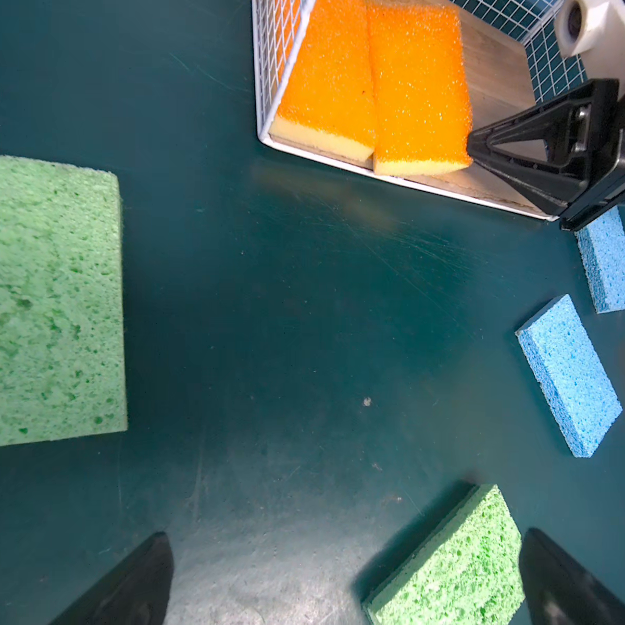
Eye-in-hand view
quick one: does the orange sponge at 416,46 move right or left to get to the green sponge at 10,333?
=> Left
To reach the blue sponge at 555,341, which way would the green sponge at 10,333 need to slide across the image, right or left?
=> Right
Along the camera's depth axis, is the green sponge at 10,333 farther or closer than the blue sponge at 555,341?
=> Closer
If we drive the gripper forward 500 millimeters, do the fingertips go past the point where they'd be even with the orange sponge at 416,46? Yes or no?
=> Yes
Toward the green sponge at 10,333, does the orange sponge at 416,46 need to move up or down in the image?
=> Down
